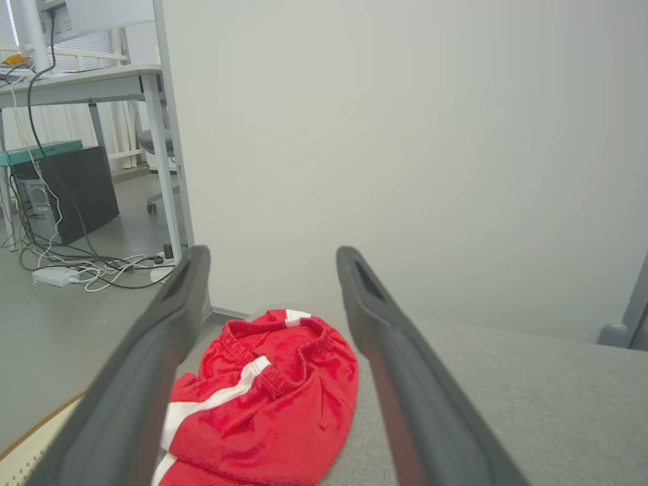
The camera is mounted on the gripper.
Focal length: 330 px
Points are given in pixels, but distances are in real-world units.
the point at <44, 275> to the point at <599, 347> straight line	1.808 m
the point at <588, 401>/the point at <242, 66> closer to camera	the point at <588, 401>
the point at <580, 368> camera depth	0.387 m
